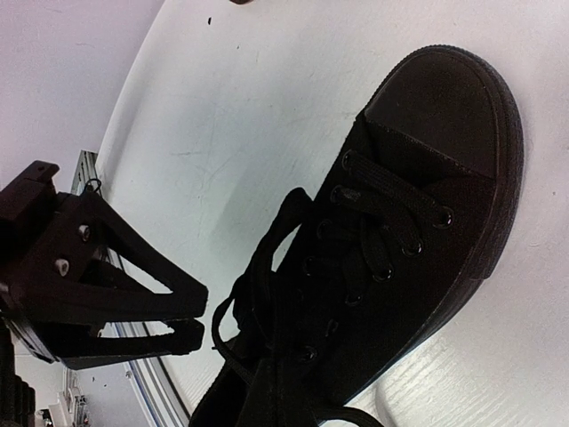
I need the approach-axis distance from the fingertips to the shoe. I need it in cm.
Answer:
3.5 centimetres.
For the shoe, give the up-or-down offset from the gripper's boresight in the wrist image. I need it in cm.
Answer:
Up: 3.4 centimetres.
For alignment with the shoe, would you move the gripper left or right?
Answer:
Right.
